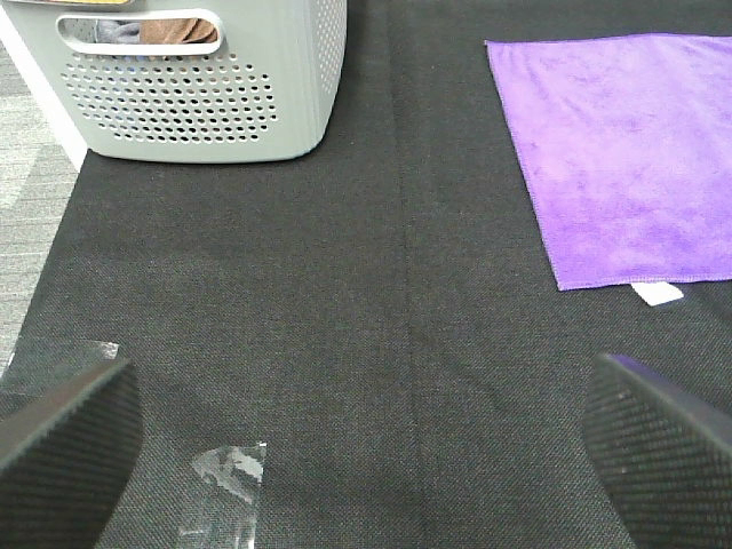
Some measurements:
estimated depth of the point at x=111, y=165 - 20 inches
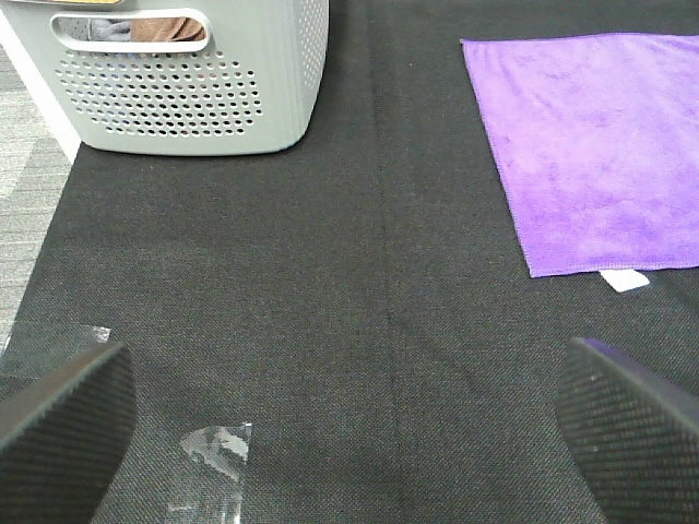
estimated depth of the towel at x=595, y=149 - 20 inches
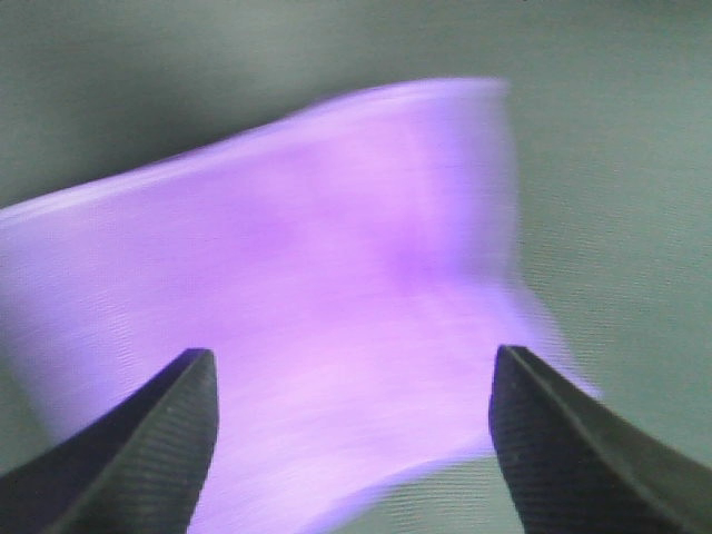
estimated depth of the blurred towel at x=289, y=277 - 9 inches
